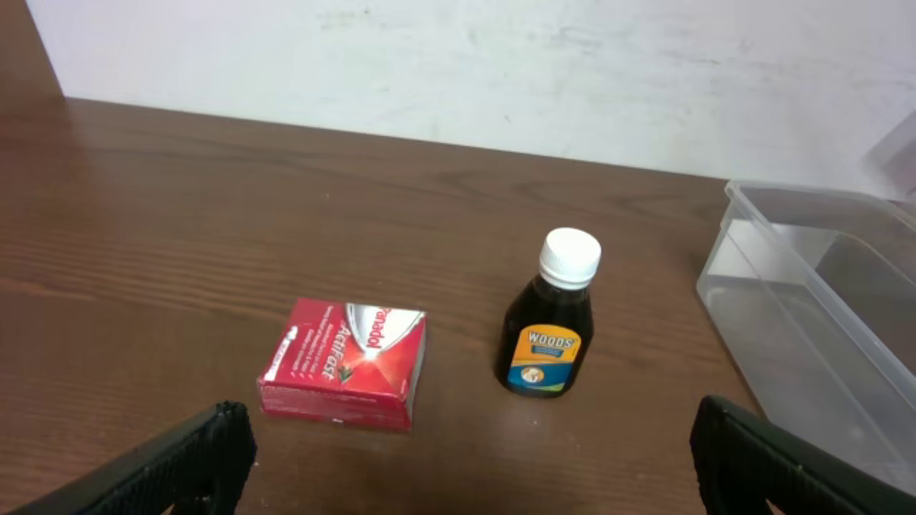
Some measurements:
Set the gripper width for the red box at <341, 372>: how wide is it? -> 8.3 centimeters or so.
